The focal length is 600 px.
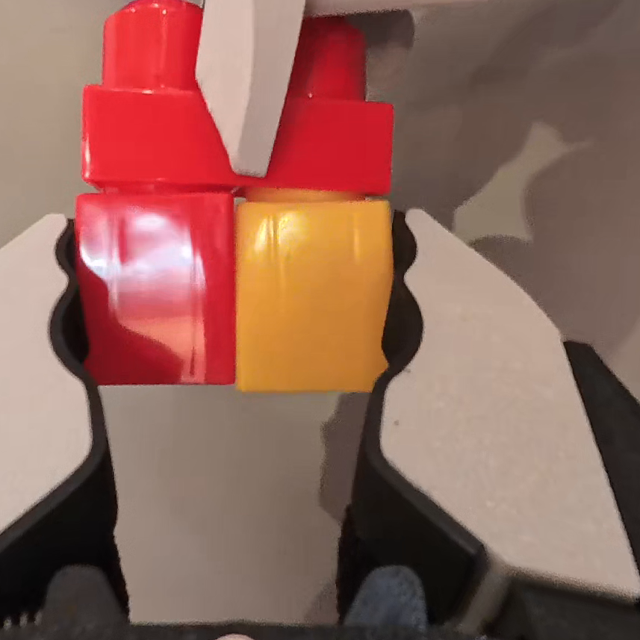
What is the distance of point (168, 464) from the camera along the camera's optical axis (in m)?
0.22

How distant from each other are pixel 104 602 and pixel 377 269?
0.08 meters

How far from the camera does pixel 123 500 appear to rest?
8.66 inches

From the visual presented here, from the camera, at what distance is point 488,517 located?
71 mm

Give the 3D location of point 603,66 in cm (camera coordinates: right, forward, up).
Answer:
(8.5, 19.1, 7.9)

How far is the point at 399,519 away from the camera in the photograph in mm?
74

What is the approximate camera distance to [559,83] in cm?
19.5

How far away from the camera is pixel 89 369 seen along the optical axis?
0.12m

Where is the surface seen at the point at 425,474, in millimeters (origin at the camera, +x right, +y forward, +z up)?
(11, 74, -17)

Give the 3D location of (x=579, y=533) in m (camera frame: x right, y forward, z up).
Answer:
(0.026, 0.070, -0.022)

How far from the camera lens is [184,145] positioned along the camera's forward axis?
0.11 metres

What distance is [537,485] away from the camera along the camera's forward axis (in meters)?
0.07

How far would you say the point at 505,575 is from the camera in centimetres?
6.6
